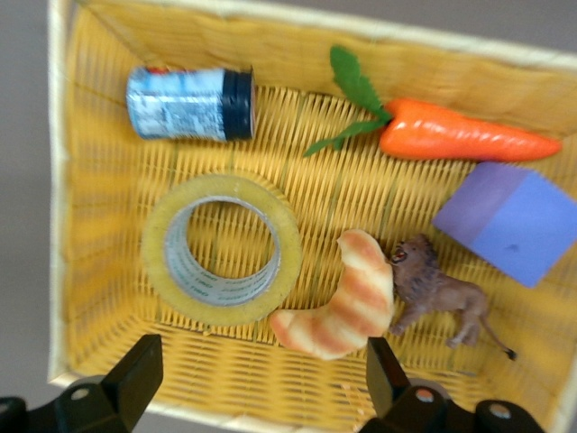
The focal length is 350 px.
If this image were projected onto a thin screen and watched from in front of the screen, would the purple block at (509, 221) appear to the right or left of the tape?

right

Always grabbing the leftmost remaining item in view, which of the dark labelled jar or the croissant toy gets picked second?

the croissant toy

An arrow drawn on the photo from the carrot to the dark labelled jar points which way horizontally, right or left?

left

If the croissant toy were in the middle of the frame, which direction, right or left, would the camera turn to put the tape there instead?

left

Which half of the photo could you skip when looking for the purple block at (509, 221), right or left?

left

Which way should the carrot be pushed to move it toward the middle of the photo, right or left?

left

